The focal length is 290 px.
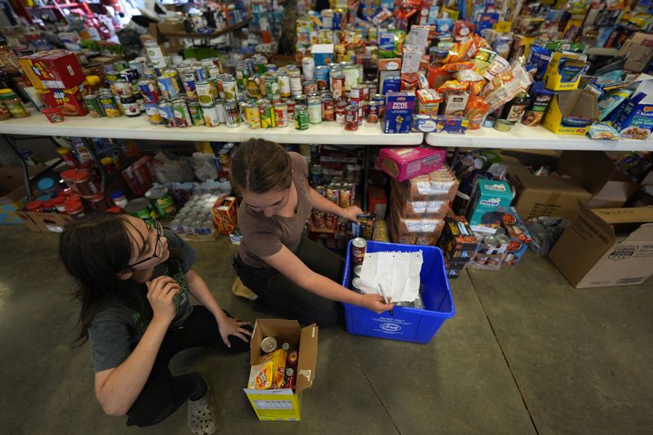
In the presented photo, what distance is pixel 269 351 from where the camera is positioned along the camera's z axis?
1.38 metres

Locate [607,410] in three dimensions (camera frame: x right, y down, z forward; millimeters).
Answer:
(1361, 932, 1401)

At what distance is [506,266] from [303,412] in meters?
1.68

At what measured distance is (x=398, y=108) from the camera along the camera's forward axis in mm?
1591

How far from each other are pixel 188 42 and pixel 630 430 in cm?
689

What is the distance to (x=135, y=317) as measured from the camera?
3.39 ft

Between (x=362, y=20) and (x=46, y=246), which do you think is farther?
(x=362, y=20)

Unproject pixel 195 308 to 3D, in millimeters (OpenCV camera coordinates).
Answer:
(-707, 489, 1563)

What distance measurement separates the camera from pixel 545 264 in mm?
2098

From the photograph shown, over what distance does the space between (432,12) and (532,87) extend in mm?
2136

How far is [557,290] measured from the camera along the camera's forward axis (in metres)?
1.93

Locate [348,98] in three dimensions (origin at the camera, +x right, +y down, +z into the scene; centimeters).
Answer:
(14, -75, 183)

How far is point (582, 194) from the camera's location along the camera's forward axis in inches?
83.7

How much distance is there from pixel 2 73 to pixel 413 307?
3135 millimetres

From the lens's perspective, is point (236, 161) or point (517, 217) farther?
point (517, 217)

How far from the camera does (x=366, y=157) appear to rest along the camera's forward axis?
2057mm

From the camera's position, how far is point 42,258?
2268mm

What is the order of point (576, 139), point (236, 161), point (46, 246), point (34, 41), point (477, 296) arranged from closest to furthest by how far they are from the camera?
point (236, 161) → point (576, 139) → point (477, 296) → point (46, 246) → point (34, 41)

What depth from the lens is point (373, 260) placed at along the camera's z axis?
1.61 m

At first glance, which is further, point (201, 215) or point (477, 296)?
point (201, 215)

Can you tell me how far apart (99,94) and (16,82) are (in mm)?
711

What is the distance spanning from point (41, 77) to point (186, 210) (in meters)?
1.20

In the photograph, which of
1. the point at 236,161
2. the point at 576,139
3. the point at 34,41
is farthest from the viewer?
the point at 34,41
